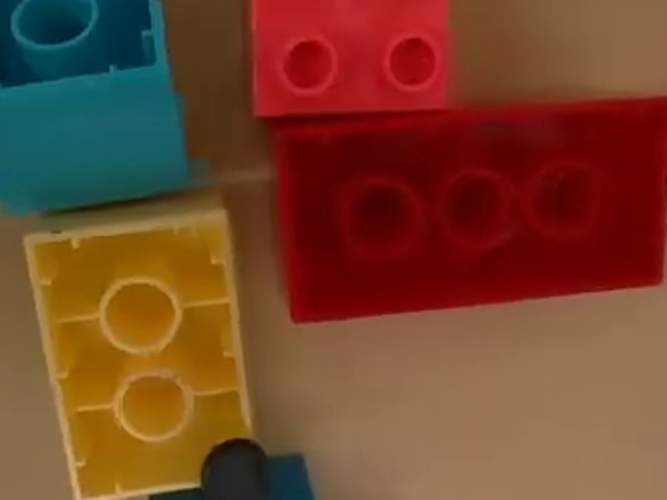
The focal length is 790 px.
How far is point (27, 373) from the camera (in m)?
0.15
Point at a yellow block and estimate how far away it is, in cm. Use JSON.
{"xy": [136, 285], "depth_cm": 13.4}
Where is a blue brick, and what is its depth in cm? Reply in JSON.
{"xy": [63, 109], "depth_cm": 11.5}
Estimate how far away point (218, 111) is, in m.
0.14
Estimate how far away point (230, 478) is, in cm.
13.9
